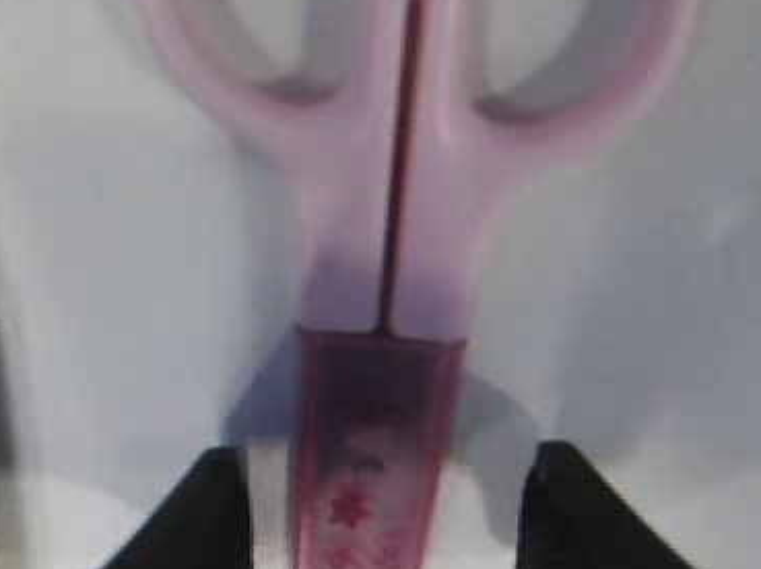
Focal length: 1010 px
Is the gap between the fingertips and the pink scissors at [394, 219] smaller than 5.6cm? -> Yes
